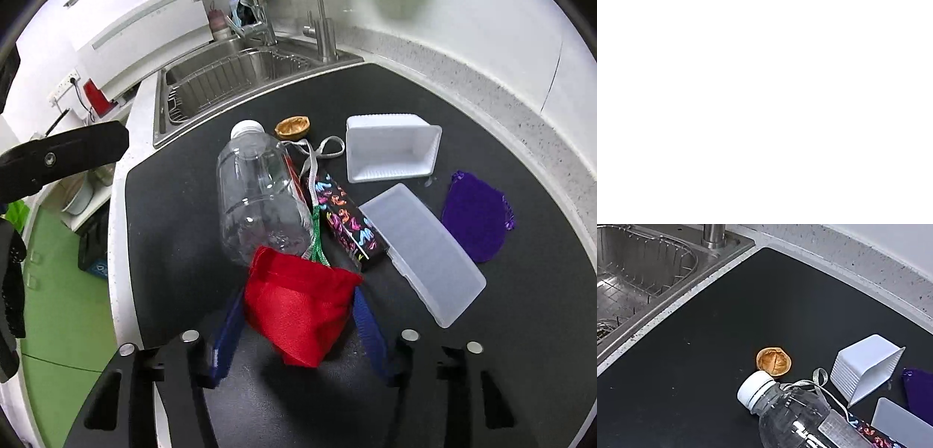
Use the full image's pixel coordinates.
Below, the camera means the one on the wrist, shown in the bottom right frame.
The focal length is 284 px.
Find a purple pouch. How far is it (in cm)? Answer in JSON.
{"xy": [927, 394], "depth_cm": 28.5}
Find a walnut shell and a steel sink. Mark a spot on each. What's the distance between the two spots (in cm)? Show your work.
Walnut shell: pixel (775, 361), depth ≈ 27.3 cm
Steel sink: pixel (731, 245), depth ≈ 42.9 cm
Difference in the image plane ≈ 20.8 cm
Depth difference = 42.9 - 27.3 = 15.6 cm
Straight-line distance = √(difference in the image plane² + depth difference²) = √(20.8² + 15.6²) = 26.0 cm
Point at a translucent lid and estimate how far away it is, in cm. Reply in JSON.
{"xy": [913, 436], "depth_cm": 25.0}
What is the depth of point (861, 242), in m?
0.391
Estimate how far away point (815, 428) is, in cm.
19.0
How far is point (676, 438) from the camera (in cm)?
22.7
